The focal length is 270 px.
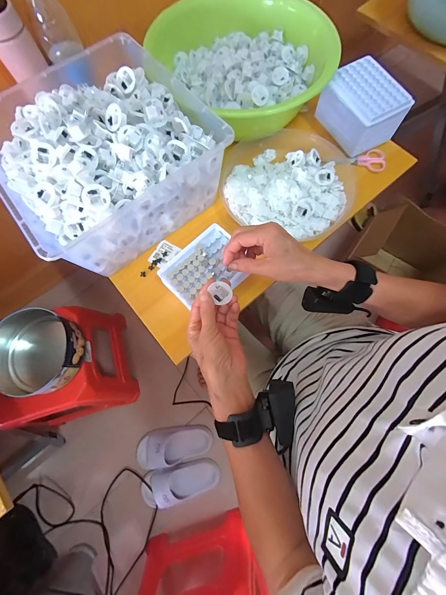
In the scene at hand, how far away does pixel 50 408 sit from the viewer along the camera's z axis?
0.64 m

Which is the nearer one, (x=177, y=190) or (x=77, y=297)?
(x=177, y=190)

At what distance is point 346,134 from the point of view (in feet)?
1.64

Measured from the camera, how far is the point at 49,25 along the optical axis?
42.3 cm

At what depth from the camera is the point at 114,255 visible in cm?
41.4

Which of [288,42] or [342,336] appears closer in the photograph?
[342,336]

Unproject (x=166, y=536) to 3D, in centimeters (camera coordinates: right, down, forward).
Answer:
(-15.8, 67.0, 76.3)

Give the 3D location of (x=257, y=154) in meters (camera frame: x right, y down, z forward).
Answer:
(0.071, -0.292, 0.539)

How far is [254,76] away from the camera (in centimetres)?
50.2

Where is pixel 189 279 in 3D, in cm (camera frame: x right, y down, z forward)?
(-5.3, -2.9, 41.8)

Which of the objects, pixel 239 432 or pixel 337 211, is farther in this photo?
pixel 337 211

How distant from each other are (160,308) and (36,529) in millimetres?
838

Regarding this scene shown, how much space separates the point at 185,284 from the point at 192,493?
0.69m

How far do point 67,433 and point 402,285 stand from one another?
1018 millimetres

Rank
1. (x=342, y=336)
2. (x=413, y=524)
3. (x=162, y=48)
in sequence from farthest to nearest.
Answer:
(x=162, y=48), (x=342, y=336), (x=413, y=524)

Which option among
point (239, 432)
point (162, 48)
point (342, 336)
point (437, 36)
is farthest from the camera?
point (437, 36)

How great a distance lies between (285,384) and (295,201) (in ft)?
1.05

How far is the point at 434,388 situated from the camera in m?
0.20

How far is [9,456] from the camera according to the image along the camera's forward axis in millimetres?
756

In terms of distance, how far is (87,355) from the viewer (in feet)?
2.22

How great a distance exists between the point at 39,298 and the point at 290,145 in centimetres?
91.6

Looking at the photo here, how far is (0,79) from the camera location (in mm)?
486

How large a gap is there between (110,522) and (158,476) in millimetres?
203
